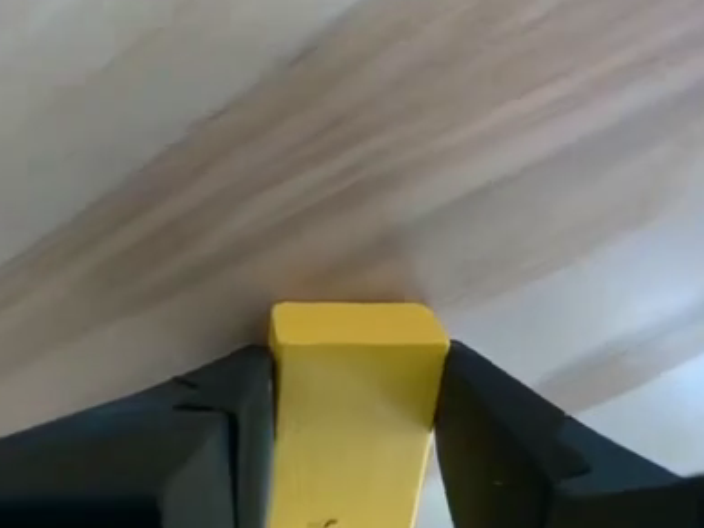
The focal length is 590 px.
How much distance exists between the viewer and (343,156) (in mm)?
96

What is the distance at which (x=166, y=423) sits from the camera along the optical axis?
66 millimetres

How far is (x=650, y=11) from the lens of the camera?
3.96 inches

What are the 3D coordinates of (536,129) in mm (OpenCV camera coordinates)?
(31, -23, 104)

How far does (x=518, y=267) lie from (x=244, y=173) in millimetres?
56

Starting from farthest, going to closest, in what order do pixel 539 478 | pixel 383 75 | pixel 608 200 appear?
pixel 608 200, pixel 383 75, pixel 539 478

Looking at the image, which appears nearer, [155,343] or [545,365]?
[155,343]

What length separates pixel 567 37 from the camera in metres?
0.099

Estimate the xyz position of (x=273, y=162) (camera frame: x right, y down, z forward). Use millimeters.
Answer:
(-13, -16, 93)

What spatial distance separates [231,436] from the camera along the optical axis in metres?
0.070

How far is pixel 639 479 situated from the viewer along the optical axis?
6.3 cm

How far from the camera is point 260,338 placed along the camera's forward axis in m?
0.106

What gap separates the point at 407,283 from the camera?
0.362 ft

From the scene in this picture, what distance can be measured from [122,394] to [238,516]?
0.138 feet

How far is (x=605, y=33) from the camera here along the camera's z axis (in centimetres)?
10.0

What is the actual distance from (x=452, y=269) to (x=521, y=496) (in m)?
0.050

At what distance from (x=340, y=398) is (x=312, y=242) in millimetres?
27

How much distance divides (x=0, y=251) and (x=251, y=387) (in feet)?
0.149

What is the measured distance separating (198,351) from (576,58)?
0.081 meters

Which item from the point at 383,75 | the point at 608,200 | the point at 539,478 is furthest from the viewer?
the point at 608,200

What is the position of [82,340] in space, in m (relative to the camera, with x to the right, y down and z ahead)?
(-0.047, 0.013, 0.097)

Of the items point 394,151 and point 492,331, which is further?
point 492,331

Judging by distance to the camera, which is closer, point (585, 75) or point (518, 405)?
point (518, 405)
